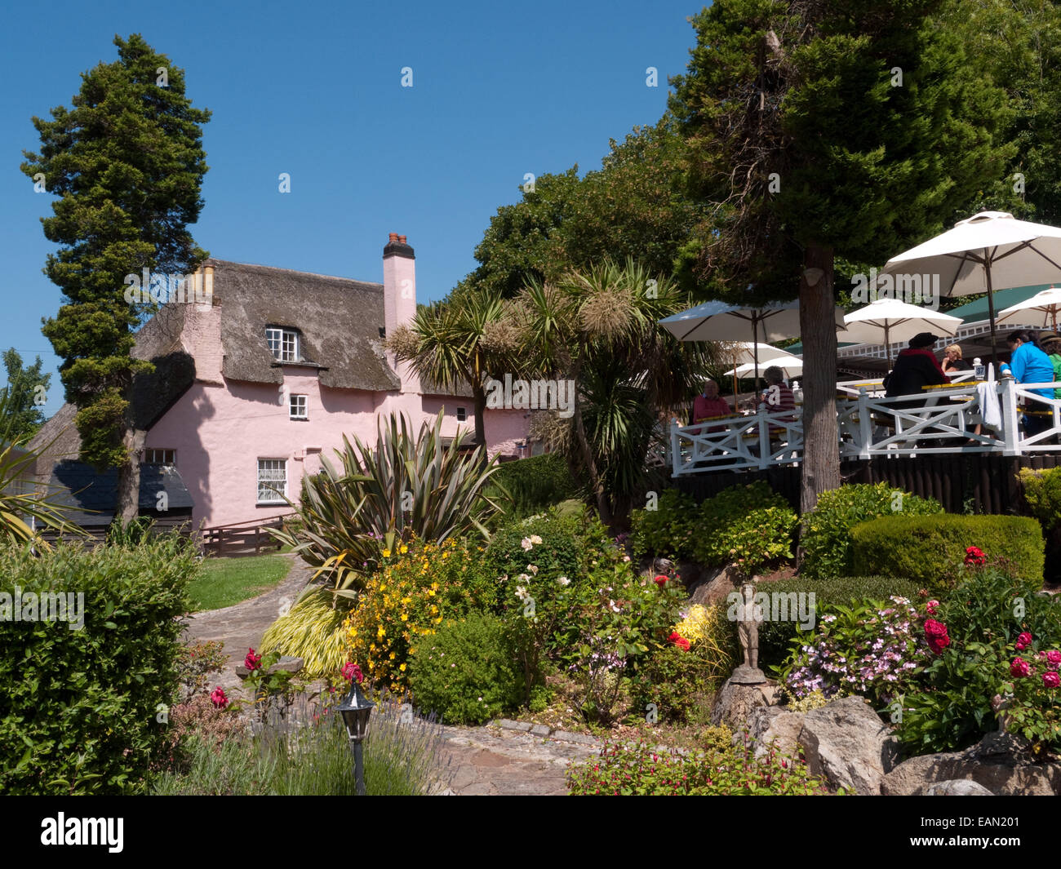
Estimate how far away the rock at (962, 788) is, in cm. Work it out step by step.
Edges: (922, 792), (993, 792)
Actual size: about 35.3 cm
Apparent size = 993 - 922 = 71 px
Focal length: about 830 px
Depth = focal length * actual size / apparent size = 830 * 35.3 / 71 = 412.7 cm
